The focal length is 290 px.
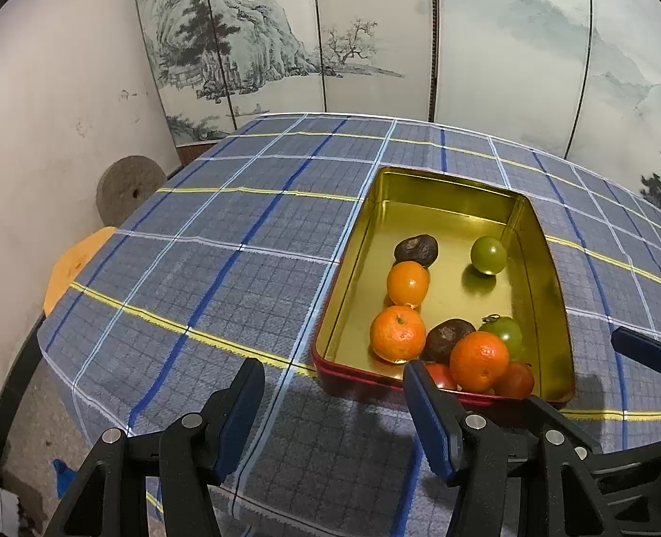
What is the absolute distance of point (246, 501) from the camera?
13.3 centimetres

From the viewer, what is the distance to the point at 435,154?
1.426 feet

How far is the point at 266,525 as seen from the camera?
12.2 centimetres

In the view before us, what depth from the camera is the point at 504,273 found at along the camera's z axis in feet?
0.825

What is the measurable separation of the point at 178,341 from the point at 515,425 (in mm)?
277

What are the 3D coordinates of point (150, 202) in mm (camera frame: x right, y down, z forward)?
(-294, -113, 401)

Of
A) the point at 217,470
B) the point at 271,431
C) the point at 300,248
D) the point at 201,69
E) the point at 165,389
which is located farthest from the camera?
the point at 201,69

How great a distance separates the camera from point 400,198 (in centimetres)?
32.4

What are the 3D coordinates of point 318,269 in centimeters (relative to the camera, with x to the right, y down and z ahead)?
(-1.2, 0.1, 27.0)

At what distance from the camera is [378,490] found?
137 mm

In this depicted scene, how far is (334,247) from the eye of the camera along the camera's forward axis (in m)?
0.289

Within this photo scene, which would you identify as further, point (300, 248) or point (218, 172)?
point (218, 172)

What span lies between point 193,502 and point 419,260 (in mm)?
228

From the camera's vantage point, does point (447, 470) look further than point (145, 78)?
No

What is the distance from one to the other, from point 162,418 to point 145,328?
9.9cm

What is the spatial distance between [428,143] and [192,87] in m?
1.329

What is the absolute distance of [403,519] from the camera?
0.121 metres

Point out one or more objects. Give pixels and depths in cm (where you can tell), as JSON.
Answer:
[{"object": "blue plaid tablecloth", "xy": [218, 262], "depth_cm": 28.8}, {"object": "round stone disc", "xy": [130, 189], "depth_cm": 123.6}, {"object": "red outer wall", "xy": [362, 382], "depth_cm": 15.1}, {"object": "painted folding screen", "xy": [378, 41]}]
